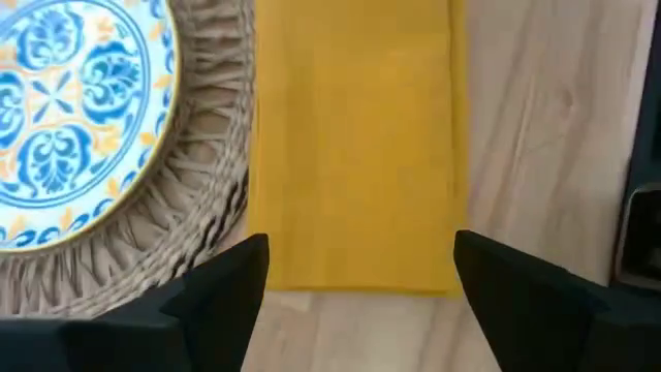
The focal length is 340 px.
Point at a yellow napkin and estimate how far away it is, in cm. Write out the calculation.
Location: (356, 207)
Opposite edges: (252, 146), (465, 146)
Size in pixels = 465 - 252 = 213 px
Real size ≈ 12.0 cm
Depth = focal length · real size / size in pixels = 340 · 12.0 / 213 = 19.2 cm
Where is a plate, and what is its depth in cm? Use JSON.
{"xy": [90, 61], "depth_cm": 22.3}
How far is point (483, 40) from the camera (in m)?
0.187
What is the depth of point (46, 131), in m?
0.220
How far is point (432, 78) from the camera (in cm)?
18.1
